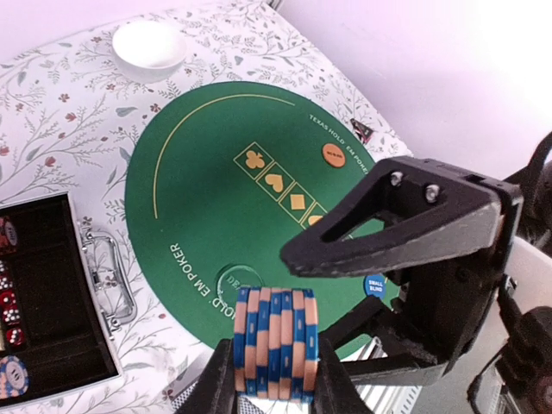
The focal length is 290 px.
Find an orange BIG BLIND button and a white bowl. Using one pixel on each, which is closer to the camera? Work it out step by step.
Orange BIG BLIND button: at (332, 153), depth: about 52.8 cm
White bowl: at (148, 47), depth: about 39.5 cm
Comparison: 39.5 < 52.8
Closer: white bowl
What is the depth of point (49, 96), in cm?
31.9
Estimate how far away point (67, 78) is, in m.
0.343
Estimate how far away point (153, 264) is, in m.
0.311
